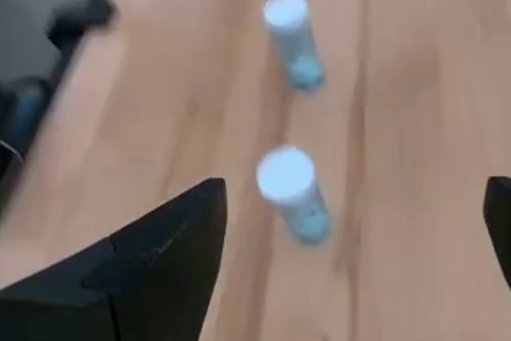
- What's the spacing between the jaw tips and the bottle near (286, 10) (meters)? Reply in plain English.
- 0.177 metres.
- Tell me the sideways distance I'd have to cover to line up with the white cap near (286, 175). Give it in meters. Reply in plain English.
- It comes to 0.021 metres to the left.
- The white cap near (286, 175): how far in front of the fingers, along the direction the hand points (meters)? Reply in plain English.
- Approx. 0.090 metres.
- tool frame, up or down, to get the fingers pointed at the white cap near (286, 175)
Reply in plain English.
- It's down in the gripper's frame.
